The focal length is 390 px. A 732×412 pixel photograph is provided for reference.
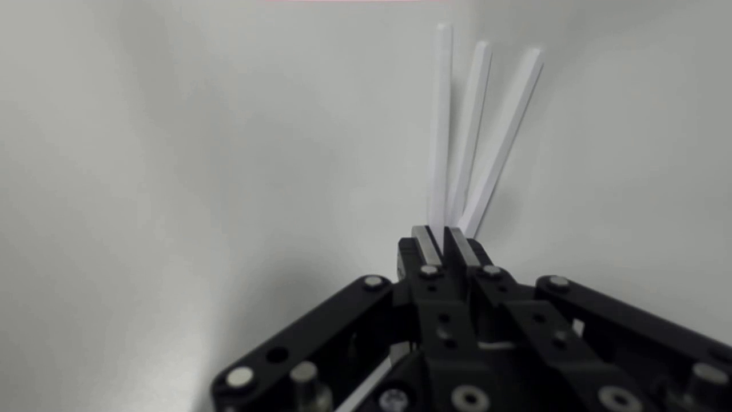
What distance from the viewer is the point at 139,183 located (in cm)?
19.1

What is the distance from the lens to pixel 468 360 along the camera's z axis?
0.081 m

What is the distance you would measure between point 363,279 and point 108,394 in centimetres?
21.4

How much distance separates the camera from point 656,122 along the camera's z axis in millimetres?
186

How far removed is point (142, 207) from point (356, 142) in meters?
0.112

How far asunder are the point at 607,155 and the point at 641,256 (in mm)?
64

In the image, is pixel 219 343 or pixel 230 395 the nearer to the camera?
pixel 230 395

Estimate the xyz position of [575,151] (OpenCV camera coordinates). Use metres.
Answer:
(0.104, -0.026, 0.190)

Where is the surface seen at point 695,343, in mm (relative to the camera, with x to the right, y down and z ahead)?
(80, 33, 94)

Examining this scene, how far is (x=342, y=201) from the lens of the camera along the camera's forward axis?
0.196 metres

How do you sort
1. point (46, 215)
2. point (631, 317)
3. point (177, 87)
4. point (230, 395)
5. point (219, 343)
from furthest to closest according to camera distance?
point (219, 343) > point (46, 215) > point (177, 87) > point (631, 317) > point (230, 395)

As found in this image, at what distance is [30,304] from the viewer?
0.702ft

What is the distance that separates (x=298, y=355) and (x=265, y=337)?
14.9 cm

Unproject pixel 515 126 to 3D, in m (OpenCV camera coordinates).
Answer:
(0.073, -0.037, 0.185)

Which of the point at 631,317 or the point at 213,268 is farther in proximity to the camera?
the point at 213,268

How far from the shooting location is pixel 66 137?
0.182 meters

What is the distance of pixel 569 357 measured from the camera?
0.271ft

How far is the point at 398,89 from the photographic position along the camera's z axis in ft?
0.582

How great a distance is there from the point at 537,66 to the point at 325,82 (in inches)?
3.75

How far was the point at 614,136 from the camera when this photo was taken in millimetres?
187

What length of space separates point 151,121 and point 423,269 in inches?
5.57

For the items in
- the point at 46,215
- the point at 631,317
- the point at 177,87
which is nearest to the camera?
the point at 631,317
